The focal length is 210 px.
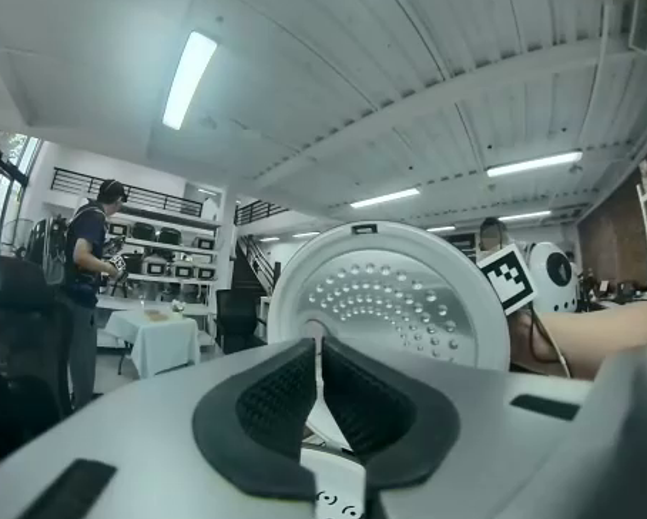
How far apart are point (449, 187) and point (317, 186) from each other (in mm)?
2434

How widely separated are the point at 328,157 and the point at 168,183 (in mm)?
7118

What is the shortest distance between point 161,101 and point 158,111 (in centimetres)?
18.8

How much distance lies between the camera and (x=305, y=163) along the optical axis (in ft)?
8.96

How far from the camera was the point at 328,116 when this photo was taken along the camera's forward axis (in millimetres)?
1993

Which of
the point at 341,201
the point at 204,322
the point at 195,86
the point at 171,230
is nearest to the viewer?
the point at 195,86

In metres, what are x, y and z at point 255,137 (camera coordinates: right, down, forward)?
(-0.848, -1.513, 2.352)

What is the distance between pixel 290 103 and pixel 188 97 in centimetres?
98.0

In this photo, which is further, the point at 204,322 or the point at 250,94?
the point at 204,322

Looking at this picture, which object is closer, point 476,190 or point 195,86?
point 195,86

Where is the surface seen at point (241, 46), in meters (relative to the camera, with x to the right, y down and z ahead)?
(-0.631, -1.623, 1.119)

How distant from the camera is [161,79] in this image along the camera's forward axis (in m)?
1.26

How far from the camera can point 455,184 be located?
3281 mm

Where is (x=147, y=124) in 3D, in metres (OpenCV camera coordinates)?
(-2.144, -1.582, 1.839)

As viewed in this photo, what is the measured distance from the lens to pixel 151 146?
2.34 m

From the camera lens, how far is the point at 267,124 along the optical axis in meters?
2.13

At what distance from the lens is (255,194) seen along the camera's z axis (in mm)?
3698

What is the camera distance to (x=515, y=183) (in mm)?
2929

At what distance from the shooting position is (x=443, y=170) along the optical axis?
2.94m

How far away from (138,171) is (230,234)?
575.5cm

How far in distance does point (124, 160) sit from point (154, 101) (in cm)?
140.1

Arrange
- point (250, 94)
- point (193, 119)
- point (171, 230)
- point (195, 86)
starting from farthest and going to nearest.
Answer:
1. point (171, 230)
2. point (193, 119)
3. point (250, 94)
4. point (195, 86)

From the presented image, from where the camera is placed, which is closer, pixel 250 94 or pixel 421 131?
pixel 250 94
